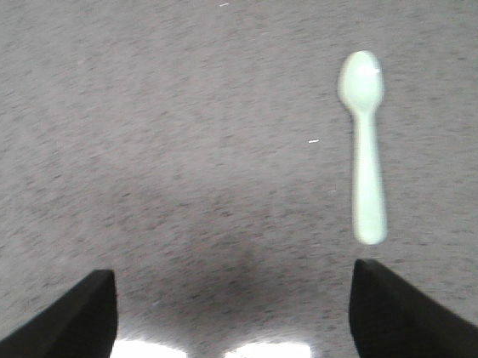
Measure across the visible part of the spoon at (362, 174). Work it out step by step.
Physical size ≈ 15.9 cm
Edge pixels: (360, 51), (364, 243)
Apparent size = √((364 - 360)² + (243 - 51)²) = 192 px
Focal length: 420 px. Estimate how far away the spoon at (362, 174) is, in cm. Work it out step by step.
Depth = focal length × physical size / apparent size = 420 × 15.9 / 192 = 34.8 cm
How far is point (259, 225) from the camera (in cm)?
32.2
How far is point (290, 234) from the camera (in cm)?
32.2
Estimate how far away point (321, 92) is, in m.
0.354
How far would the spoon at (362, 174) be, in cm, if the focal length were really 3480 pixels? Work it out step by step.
Depth = focal length × physical size / apparent size = 3480 × 15.9 / 192 = 288.2 cm
